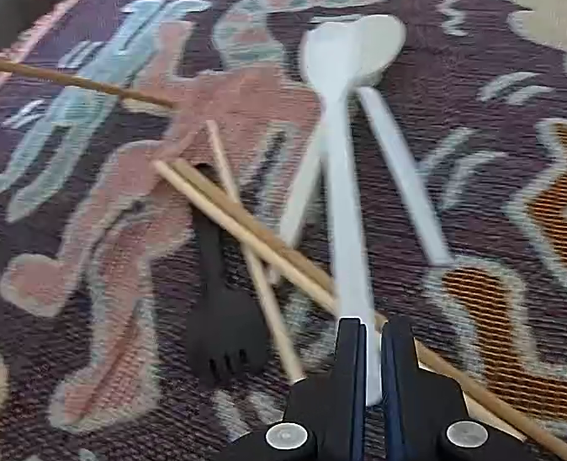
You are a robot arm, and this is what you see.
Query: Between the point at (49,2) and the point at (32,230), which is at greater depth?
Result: The point at (49,2).
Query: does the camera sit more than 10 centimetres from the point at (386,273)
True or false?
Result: True.
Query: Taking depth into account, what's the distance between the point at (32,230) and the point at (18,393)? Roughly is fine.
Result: About 9 centimetres.
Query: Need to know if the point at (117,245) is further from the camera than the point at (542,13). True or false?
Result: False.
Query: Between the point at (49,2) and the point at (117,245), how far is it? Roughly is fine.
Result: About 271 centimetres.
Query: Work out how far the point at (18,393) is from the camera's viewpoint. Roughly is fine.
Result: About 19 centimetres.
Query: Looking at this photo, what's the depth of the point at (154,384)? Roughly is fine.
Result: About 18 centimetres.
